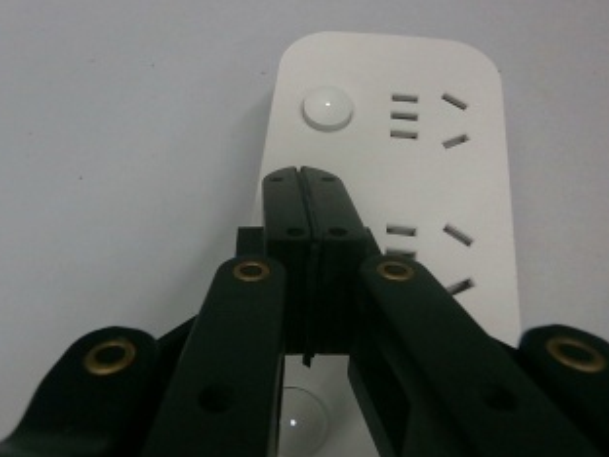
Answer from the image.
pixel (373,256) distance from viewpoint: 8.2 cm
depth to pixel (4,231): 14.1 cm
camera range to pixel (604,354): 6.4 cm
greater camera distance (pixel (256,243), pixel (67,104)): Pixel (67,104)
